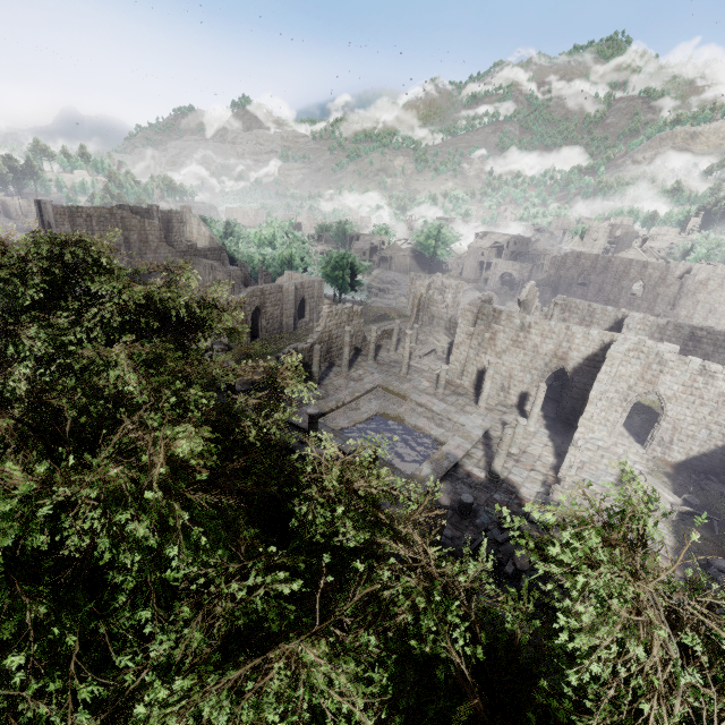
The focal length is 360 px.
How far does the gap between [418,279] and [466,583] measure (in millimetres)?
49570

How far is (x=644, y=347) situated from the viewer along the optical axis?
22.0 metres

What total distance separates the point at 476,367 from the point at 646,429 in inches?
490

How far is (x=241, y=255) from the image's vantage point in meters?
58.2

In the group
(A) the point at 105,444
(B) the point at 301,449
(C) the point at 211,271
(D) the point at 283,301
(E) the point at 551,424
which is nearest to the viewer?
(A) the point at 105,444

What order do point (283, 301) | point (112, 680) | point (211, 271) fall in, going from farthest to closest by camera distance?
1. point (211, 271)
2. point (283, 301)
3. point (112, 680)

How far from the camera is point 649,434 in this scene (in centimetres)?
2317

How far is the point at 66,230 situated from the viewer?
129ft

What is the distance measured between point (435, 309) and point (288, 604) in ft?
127

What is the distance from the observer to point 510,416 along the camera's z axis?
86.1 feet

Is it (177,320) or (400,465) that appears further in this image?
(400,465)

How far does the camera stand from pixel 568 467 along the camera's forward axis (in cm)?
2034

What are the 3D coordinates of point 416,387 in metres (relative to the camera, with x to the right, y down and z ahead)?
(4.27, 2.02, 28.75)

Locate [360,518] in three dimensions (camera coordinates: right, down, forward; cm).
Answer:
(-3, 274, 639)

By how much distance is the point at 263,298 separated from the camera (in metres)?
38.9

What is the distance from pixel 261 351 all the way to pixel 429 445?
21.5 meters

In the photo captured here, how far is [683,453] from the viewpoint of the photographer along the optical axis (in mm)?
22141

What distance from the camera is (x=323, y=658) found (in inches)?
134

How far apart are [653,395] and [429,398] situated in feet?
64.3

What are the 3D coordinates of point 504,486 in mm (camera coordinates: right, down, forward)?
(7531, 6571, 19203)

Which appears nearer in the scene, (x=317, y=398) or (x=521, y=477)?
(x=521, y=477)

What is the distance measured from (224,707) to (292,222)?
6765 cm

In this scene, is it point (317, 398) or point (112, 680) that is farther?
point (317, 398)
